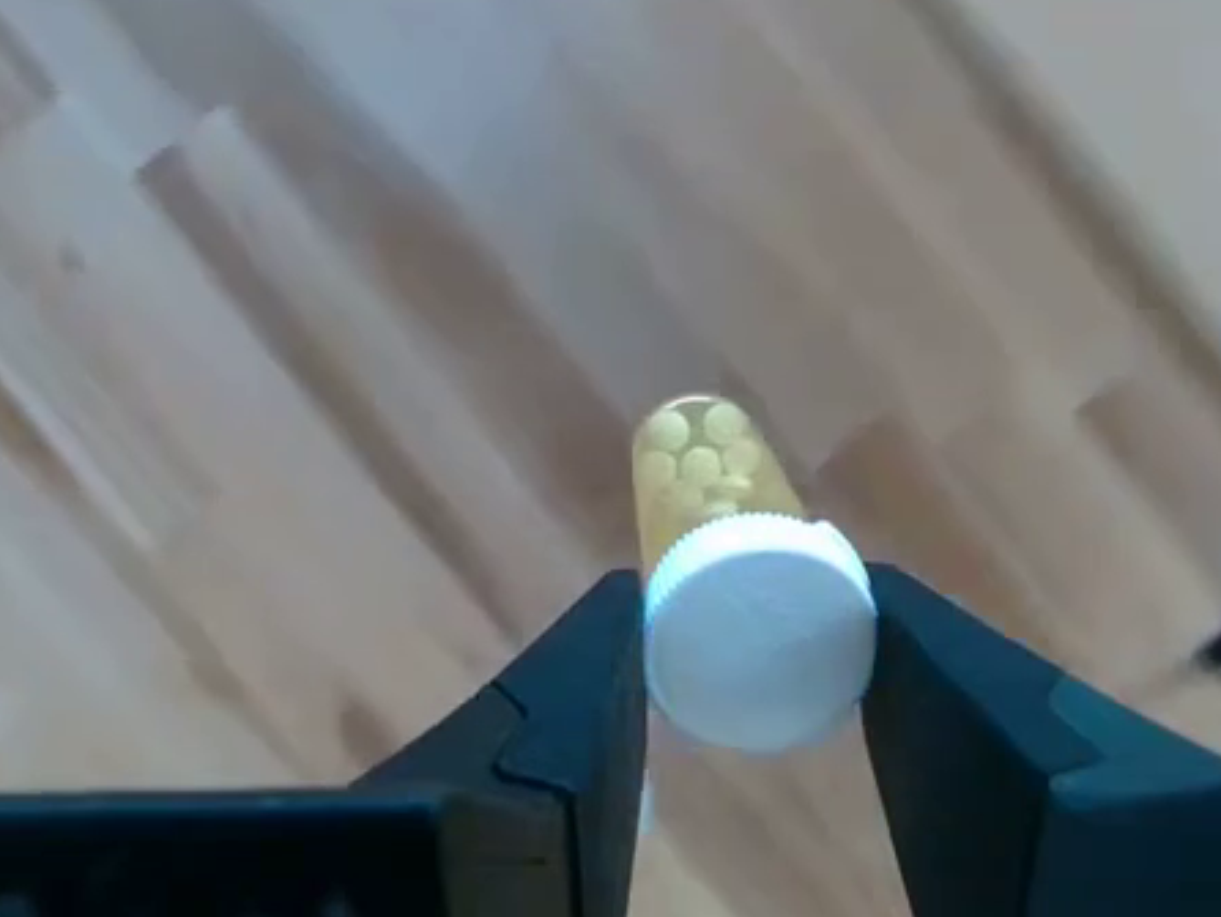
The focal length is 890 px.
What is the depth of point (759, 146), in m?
0.33
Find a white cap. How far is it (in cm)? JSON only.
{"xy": [759, 598], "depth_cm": 9.2}
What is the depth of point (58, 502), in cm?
33.2
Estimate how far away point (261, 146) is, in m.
0.33
